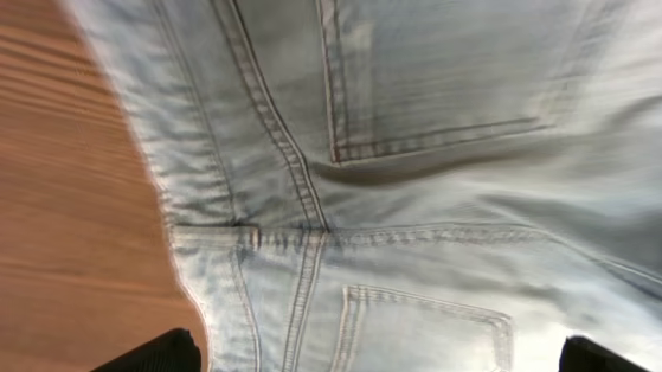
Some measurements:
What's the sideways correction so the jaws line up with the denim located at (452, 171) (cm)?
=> 4 cm to the right.
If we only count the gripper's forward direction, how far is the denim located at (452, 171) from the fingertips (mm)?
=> 124 mm.
